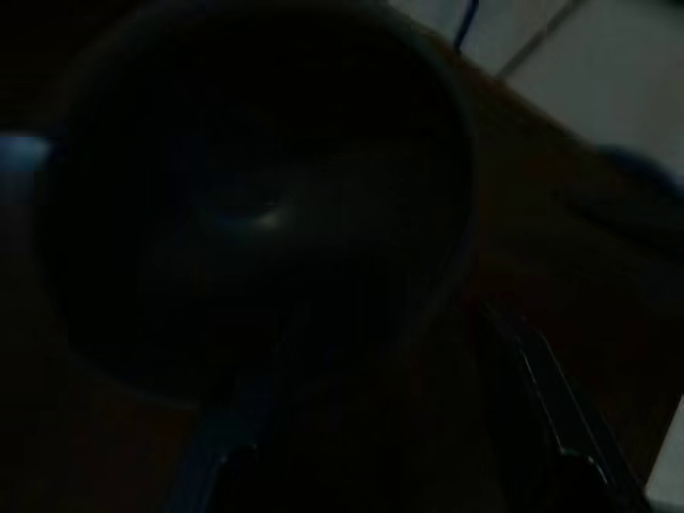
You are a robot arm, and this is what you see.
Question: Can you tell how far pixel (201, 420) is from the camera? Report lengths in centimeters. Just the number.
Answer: 6.5

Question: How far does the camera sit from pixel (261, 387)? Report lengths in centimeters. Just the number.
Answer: 7.1

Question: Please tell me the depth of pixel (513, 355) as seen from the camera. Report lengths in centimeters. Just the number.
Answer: 7.6

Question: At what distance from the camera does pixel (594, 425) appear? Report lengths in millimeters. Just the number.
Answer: 63

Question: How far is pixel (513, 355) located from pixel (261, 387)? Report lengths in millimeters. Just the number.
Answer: 44

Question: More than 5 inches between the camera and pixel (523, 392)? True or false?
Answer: False

